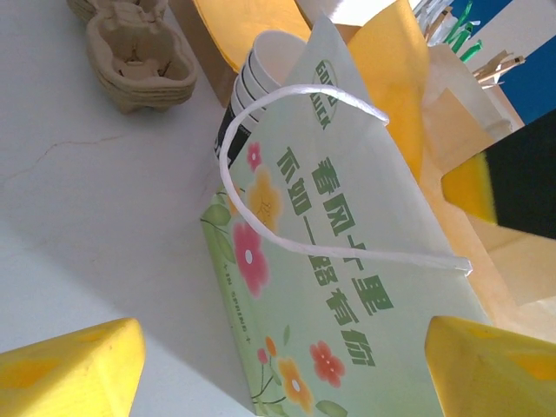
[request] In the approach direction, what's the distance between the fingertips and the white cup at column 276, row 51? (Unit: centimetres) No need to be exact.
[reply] The white cup at column 276, row 51 is 29 centimeters ahead.
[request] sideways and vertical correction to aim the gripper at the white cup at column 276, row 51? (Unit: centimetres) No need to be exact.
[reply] Move the gripper 1 centimeter left and 7 centimeters up.
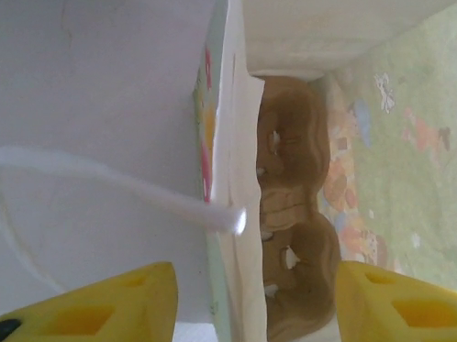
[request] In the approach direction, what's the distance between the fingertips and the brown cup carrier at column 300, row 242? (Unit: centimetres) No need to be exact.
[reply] The brown cup carrier at column 300, row 242 is 19 centimeters ahead.
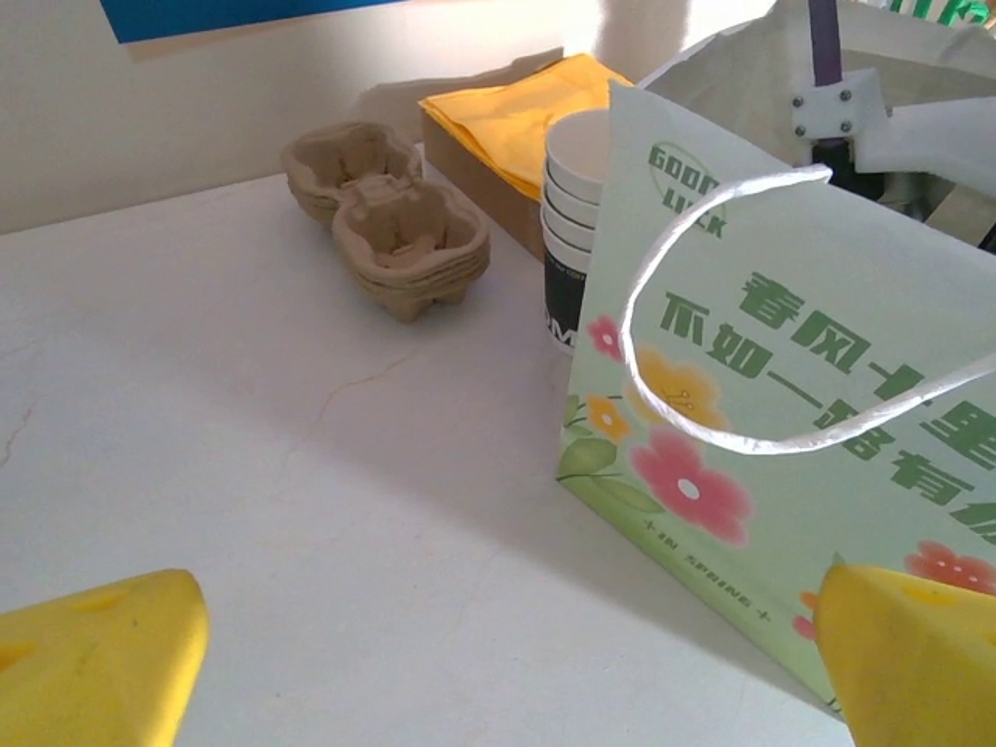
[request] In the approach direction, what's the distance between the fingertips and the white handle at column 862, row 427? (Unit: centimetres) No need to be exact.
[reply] The white handle at column 862, row 427 is 9 centimeters ahead.
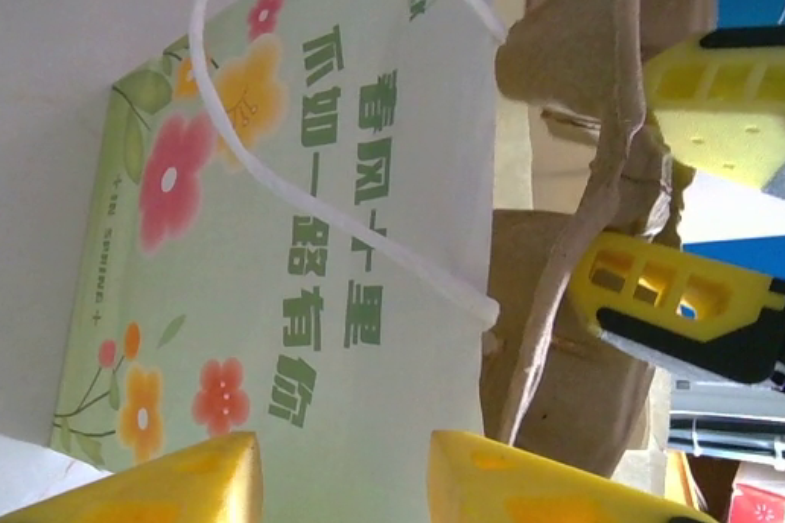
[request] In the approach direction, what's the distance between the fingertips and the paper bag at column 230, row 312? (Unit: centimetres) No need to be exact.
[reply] The paper bag at column 230, row 312 is 11 centimeters ahead.
